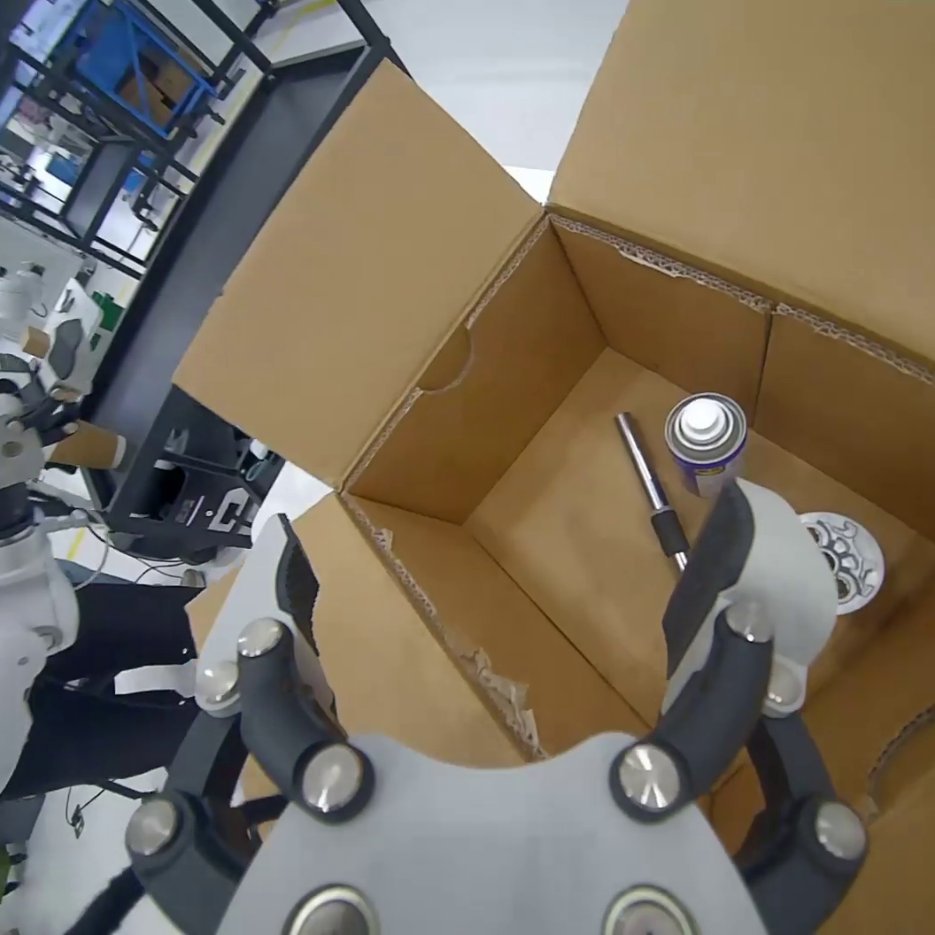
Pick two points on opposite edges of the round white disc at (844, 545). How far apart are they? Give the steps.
Actual size ≈ 5.2 cm
Opposite edges: (831, 512), (869, 604)
Size in the image = √((869 − 831)² + (604 − 512)²) = 100 px
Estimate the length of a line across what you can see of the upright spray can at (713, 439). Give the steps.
Actual size ≈ 4.4 cm
Opposite edges: (674, 458), (747, 424)
Size in the image = √((747 − 674)² + (458 − 424)²) = 81 px
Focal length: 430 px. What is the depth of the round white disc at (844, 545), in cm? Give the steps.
Depth = focal length × actual size ÷ size in the image = 430 × 5.2 ÷ 100 = 22.4 cm
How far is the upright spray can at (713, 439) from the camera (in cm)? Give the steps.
Depth = focal length × actual size ÷ size in the image = 430 × 4.4 ÷ 81 = 23.4 cm
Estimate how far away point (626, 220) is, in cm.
22.7
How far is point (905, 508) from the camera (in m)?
0.253
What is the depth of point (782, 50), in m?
0.169
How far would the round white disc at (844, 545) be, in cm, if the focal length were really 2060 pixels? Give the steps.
Depth = focal length × actual size ÷ size in the image = 2060 × 5.2 ÷ 100 = 107.1 cm
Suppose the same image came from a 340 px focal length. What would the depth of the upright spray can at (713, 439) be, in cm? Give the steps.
Depth = focal length × actual size ÷ size in the image = 340 × 4.4 ÷ 81 = 18.5 cm
